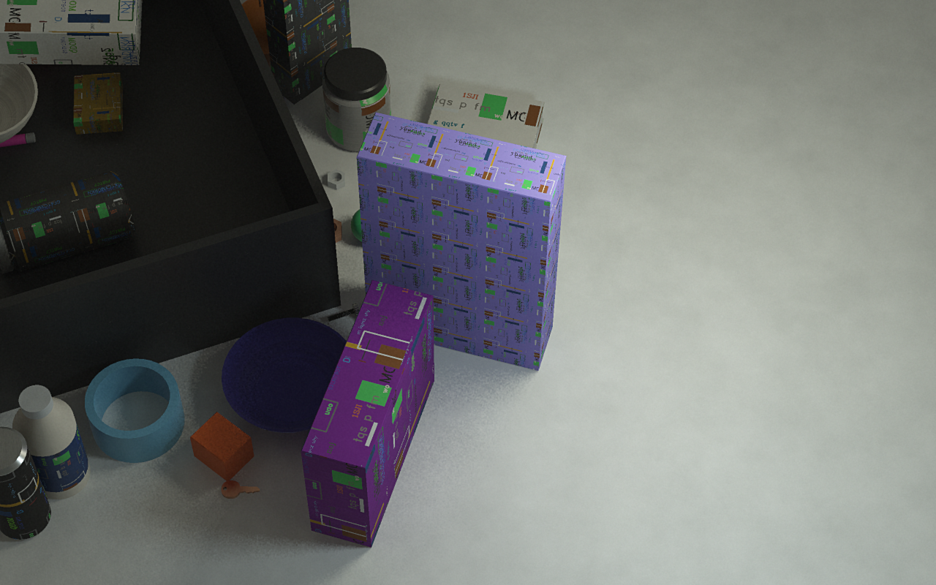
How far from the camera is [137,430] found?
1822mm

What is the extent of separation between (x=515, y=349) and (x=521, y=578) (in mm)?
248

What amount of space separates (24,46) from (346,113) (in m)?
0.365

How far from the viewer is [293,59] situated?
2.072m

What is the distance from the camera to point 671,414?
1893mm

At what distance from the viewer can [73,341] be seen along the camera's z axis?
6.038ft

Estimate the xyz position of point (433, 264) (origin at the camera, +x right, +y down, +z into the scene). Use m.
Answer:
(-0.034, -0.028, 1.821)

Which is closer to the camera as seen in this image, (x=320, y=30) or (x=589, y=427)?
(x=589, y=427)

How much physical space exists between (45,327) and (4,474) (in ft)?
0.562

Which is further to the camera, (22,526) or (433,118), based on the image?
(433,118)

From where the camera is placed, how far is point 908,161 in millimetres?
2088

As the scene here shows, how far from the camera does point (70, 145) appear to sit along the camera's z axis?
2.089m

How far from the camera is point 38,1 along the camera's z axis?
2040 millimetres

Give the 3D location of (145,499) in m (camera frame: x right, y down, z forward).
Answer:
(-0.321, 0.206, 1.832)

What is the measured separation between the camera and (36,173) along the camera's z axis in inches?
81.31

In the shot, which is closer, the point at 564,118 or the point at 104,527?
the point at 104,527

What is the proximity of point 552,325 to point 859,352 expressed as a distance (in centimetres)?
32.4

